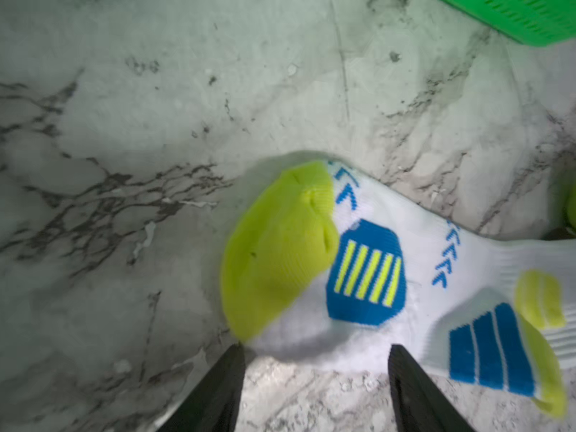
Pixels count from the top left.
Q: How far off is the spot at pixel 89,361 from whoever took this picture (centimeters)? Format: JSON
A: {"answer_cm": 8.9}
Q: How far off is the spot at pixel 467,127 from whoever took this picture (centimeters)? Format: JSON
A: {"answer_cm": 14.6}
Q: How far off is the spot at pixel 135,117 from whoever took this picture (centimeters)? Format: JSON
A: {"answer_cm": 9.1}
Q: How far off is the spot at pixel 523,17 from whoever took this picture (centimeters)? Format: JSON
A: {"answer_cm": 13.2}
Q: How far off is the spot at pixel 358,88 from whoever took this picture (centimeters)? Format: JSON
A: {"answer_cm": 11.9}
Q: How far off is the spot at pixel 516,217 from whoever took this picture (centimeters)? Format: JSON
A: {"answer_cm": 16.7}
